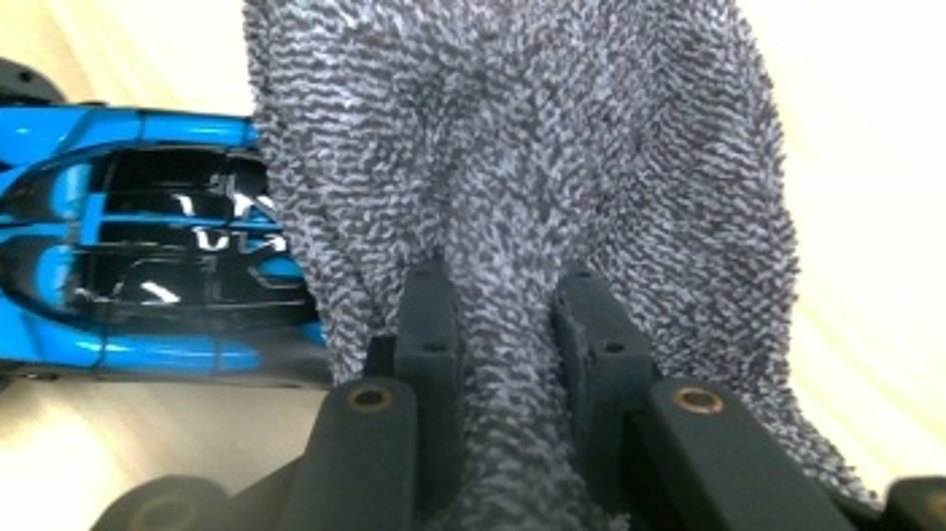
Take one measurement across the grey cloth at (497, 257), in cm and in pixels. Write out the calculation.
Real size ≈ 8.3 cm
Endpoints: (318, 302), (782, 188)
Size in pixels = √((782 - 318)² + (302 - 188)²) = 478 px
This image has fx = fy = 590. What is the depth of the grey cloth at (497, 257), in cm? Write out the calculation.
Depth = focal length × real size / size in pixels = 590 × 8.3 / 478 = 10.2 cm
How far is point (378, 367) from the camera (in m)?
0.08
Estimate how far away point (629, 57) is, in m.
0.11
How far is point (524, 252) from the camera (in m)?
0.10
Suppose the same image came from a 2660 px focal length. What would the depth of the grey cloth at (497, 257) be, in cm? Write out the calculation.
Depth = focal length × real size / size in pixels = 2660 × 8.3 / 478 = 46.2 cm
